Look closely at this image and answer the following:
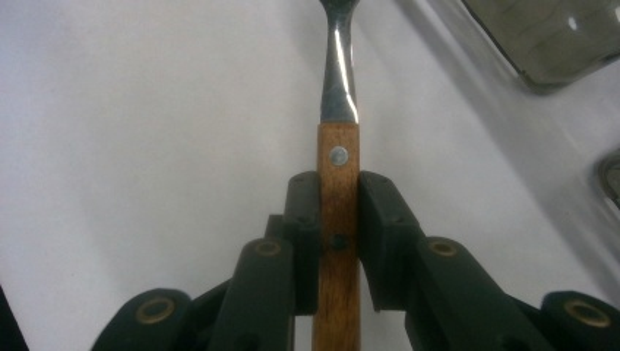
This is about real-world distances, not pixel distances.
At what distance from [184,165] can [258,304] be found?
0.105 meters

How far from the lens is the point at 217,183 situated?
140 mm

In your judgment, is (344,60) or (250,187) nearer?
(344,60)

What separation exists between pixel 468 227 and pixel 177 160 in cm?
12.8

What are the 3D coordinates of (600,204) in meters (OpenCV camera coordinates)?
(0.117, 0.012, 0.127)

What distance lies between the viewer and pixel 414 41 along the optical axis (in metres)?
0.141

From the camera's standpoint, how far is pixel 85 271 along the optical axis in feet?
0.460

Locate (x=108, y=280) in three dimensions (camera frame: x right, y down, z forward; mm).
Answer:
(-88, 46, 139)

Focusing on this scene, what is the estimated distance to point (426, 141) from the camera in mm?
136

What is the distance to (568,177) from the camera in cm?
12.9

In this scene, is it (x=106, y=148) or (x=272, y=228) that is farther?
(x=106, y=148)

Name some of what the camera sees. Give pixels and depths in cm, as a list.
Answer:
- wooden handle (337, 220): 8.4 cm

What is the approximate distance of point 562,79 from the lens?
12.2 centimetres

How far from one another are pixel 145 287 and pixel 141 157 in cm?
5.8

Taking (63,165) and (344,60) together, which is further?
(63,165)

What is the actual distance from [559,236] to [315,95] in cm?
11.6

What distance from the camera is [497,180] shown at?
0.432 ft

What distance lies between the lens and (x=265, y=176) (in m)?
0.139
